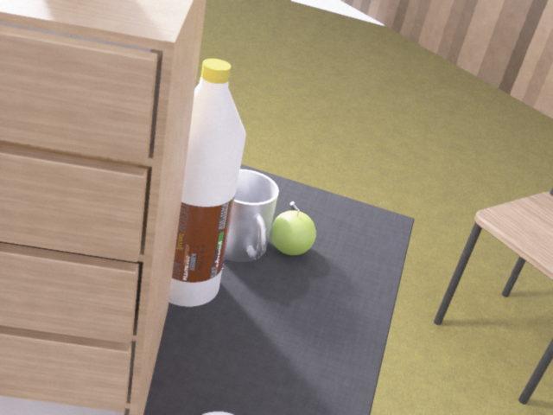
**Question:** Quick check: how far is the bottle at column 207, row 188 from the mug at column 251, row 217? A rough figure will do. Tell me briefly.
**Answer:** 0.16 meters

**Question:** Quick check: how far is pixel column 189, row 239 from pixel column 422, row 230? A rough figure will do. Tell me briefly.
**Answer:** 2.16 meters

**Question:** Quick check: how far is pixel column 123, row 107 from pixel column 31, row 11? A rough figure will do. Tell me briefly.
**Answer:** 0.08 meters

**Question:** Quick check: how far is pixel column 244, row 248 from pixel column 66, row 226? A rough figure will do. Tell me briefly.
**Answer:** 0.47 meters

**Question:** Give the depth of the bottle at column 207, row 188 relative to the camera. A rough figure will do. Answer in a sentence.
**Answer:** The camera is 0.76 meters from the bottle at column 207, row 188.

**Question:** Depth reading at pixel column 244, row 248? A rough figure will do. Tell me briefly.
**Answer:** Roughly 0.93 meters from the viewpoint.

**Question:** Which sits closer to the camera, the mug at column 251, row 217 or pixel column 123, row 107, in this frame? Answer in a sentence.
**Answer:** Pixel column 123, row 107 is in front.

